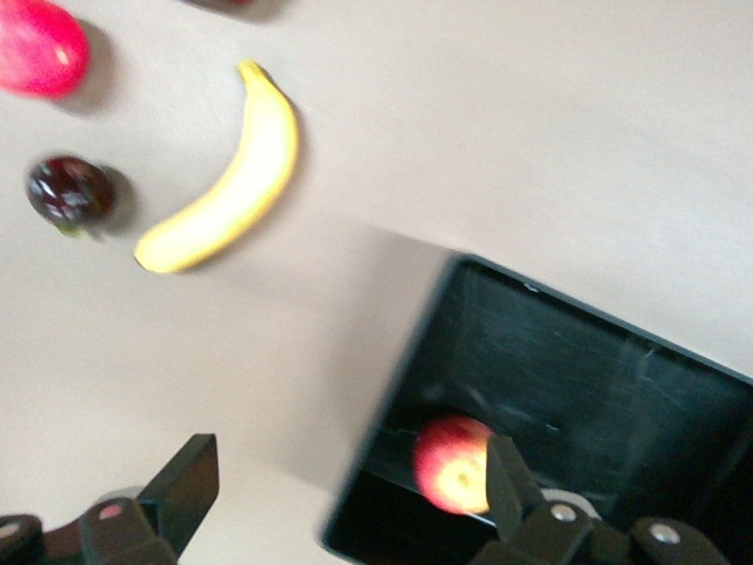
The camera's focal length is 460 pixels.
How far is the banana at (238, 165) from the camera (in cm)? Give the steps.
Actual size ≈ 16.7 cm
Endpoints: (179, 270), (280, 92)
Apparent size = √((280 - 179)² + (270 - 92)²) = 205 px
Depth = focal length · actual size / apparent size = 460 · 16.7 / 205 = 37.5 cm
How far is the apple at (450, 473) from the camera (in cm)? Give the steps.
Actual size ≈ 7.3 cm
Endpoints: (448, 511), (454, 415)
Apparent size = √((454 - 448)² + (511 - 415)²) = 96 px
Depth = focal length · actual size / apparent size = 460 · 7.3 / 96 = 35.0 cm
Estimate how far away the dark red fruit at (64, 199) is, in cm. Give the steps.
Actual size ≈ 5.4 cm
Endpoints: (50, 220), (90, 163)
Apparent size = √((90 - 50)² + (220 - 163)²) = 70 px
Depth = focal length · actual size / apparent size = 460 · 5.4 / 70 = 35.5 cm
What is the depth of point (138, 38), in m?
0.37
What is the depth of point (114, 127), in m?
0.39
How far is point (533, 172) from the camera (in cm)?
36.5
